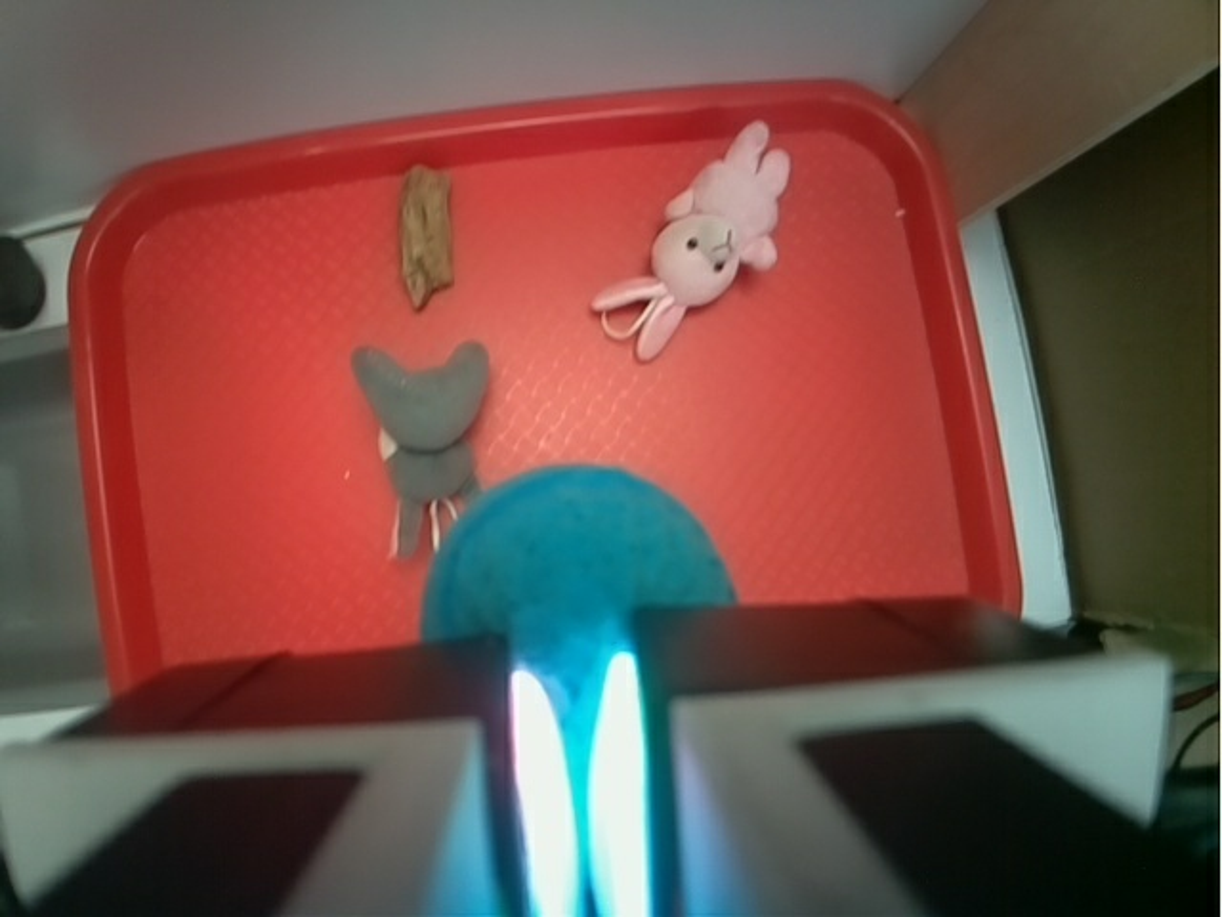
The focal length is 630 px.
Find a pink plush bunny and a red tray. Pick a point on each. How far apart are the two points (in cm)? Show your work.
Pink plush bunny: at (705, 243), depth ≈ 27.8 cm
Red tray: at (823, 478), depth ≈ 30.0 cm
Difference across the image ≈ 12.1 cm
Depth difference = 30.0 - 27.8 = 2.2 cm
Straight-line distance = √(difference across the image² + depth difference²) = √(12.1² + 2.2²) = 12.3 cm
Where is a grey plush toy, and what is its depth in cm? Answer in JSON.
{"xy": [424, 411], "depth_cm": 24.9}
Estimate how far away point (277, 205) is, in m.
0.291
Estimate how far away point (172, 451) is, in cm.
28.2
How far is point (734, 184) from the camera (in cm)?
28.4
